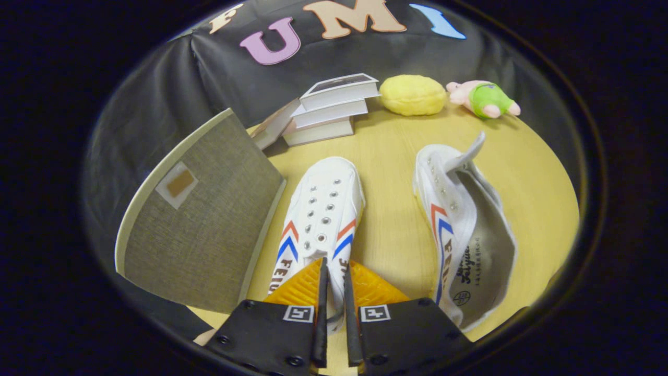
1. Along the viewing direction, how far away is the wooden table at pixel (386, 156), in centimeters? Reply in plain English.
Roughly 27.0 cm.
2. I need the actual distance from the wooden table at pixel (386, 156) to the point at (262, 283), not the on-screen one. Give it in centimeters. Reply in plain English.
Close to 28.5 cm.
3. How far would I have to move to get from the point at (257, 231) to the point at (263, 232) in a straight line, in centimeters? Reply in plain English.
approx 1.0 cm
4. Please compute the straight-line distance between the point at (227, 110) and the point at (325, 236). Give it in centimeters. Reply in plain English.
Looks like 22.6 cm.
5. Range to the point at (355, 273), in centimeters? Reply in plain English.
I'd say 11.9 cm.
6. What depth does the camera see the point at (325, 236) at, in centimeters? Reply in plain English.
Somewhere near 14.7 cm.
